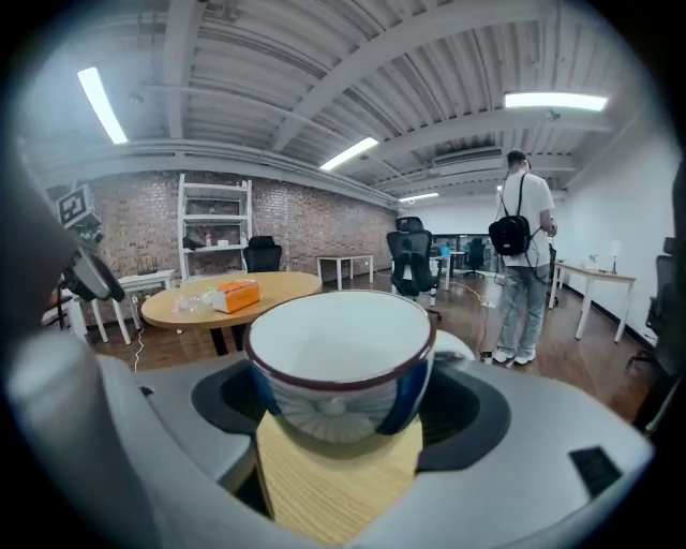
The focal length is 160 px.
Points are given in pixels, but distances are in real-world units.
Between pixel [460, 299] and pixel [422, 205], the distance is 3.88 metres.
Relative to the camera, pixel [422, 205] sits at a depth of 5.07 metres.
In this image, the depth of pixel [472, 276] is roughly 4.19 metres.
